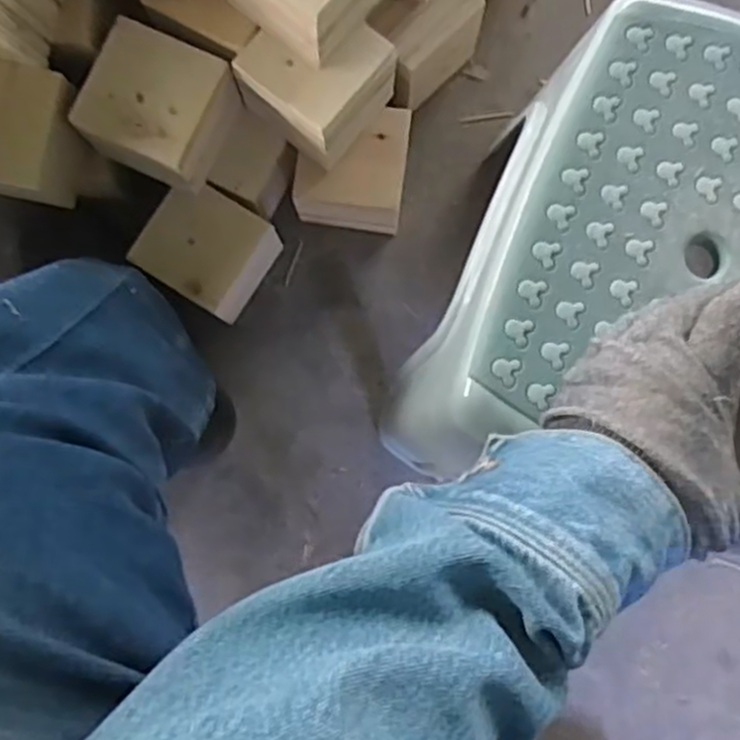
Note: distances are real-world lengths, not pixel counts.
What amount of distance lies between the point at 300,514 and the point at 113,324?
27.7 centimetres

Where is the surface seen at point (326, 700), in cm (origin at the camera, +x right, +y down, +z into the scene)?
(-1.3, 10.0, 23.2)

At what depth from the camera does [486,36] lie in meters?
0.763

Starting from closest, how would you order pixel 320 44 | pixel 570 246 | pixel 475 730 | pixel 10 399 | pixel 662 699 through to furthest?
1. pixel 475 730
2. pixel 10 399
3. pixel 570 246
4. pixel 320 44
5. pixel 662 699

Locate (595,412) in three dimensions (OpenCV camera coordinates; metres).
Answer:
(0.108, 0.020, 0.357)

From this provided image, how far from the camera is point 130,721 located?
228 millimetres

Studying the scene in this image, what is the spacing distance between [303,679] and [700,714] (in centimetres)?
59.8

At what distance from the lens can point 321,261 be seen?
2.408 ft

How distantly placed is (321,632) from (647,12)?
0.393 metres

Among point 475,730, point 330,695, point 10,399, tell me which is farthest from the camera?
point 10,399

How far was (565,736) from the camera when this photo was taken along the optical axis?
0.701 meters

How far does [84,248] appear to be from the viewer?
710 millimetres

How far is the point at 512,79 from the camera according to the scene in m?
0.751

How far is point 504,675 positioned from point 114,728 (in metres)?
0.130

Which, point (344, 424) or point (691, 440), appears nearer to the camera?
point (691, 440)

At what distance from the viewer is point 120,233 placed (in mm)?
730

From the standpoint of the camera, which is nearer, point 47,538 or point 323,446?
point 47,538

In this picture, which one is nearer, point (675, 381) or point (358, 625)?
point (358, 625)

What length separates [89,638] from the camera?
0.250 m

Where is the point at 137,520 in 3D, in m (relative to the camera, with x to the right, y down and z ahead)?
(-0.095, 0.062, 0.314)

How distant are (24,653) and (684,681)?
645 millimetres

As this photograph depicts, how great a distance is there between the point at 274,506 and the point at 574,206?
1.370 ft

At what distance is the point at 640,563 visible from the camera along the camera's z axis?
1.028 ft
